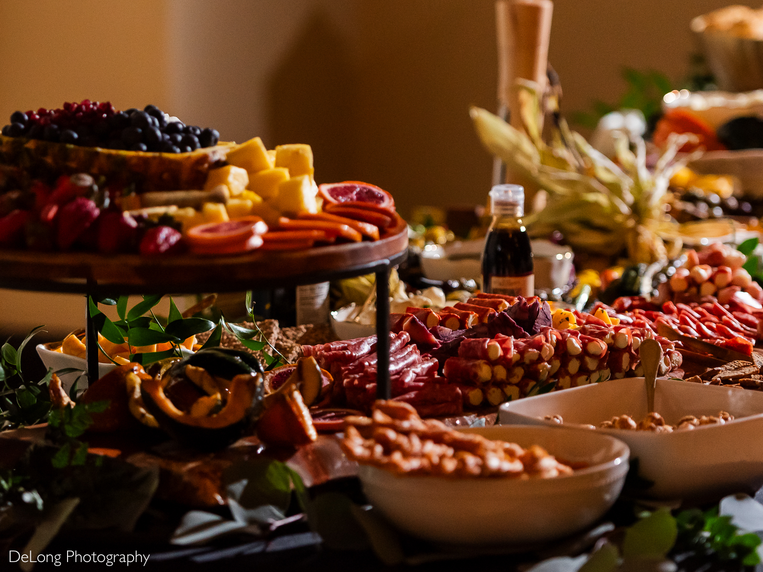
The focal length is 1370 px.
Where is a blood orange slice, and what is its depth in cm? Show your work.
Pixel: (226, 232)
Edges: (187, 238), (266, 225)
Apparent size = sqrt((266 - 187)^2 + (238 - 225)^2) = 80 px
True size ≈ 5.8 cm
Distance from the camera = focal length * true size / apparent size = 1370 * 5.8 / 80 = 99.3 cm
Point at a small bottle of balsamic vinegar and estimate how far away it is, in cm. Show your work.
Pixel: (508, 245)
Edges: (505, 185), (509, 295)
Apparent size = sqrt((509 - 505)^2 + (295 - 185)^2) = 110 px
True size ≈ 11.4 cm
Distance from the camera = focal length * true size / apparent size = 1370 * 11.4 / 110 = 142.0 cm
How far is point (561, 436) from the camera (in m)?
1.022
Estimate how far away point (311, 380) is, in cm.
110.6
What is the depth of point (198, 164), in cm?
106.1
